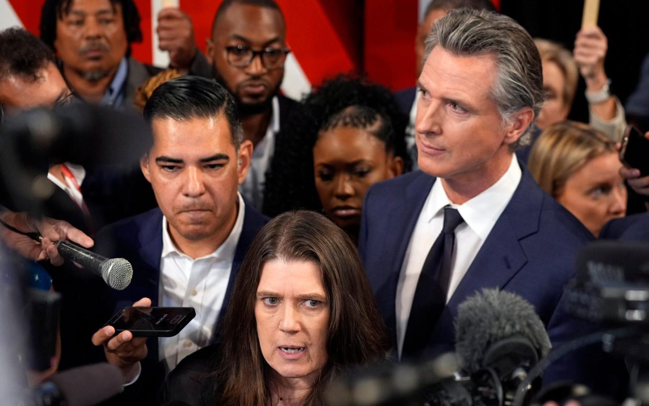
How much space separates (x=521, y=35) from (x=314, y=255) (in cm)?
90

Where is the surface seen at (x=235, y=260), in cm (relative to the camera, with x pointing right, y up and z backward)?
(-27, -18, -264)

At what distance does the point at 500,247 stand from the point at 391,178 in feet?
2.34

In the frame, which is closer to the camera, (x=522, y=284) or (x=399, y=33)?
(x=522, y=284)

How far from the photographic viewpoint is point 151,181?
8.49 ft

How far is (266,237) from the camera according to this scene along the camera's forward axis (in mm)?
2342

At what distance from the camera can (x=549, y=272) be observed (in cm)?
239

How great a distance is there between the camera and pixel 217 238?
8.70 ft

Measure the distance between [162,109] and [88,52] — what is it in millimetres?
1401

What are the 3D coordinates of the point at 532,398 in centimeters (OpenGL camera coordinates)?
(36, -34, -147)

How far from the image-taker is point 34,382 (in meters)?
1.70

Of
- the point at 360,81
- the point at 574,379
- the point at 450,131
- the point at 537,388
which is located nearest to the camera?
the point at 537,388

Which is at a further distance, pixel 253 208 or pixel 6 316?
pixel 253 208

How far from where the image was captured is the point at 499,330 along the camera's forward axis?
5.13 ft

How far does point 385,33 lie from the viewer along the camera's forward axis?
491cm

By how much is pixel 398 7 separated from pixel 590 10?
1619 mm

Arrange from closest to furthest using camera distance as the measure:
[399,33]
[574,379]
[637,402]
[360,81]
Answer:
[637,402]
[574,379]
[360,81]
[399,33]

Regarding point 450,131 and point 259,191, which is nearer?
point 450,131

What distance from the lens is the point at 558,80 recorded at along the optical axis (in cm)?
429

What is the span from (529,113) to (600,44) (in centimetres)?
160

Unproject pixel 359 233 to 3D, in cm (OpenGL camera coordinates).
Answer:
(13, -11, -319)

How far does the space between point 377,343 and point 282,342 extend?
0.28 metres

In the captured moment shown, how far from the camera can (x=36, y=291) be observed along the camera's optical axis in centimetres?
195
